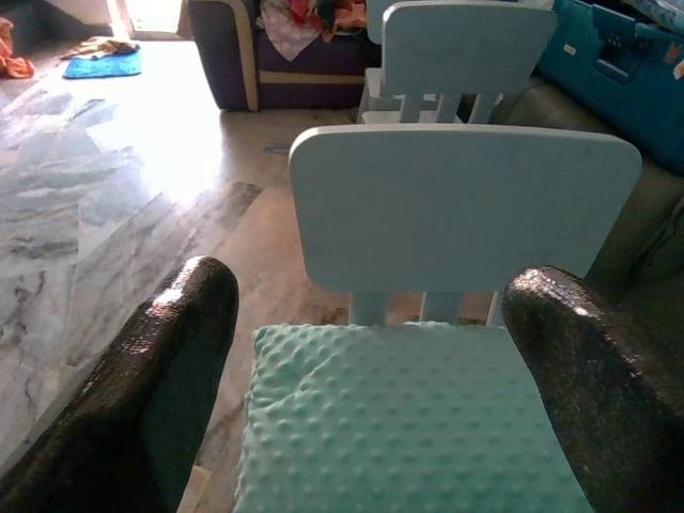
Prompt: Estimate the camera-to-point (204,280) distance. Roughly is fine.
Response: 9 centimeters.

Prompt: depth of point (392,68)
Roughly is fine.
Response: 92 centimeters.

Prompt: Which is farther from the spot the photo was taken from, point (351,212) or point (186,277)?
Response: Point (351,212).

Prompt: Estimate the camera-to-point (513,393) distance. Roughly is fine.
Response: 41 centimeters.

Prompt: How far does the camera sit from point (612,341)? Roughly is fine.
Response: 7 centimeters.

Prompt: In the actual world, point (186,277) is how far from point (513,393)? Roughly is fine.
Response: 40 centimeters.

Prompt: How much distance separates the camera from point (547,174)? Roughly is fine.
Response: 45 centimeters.

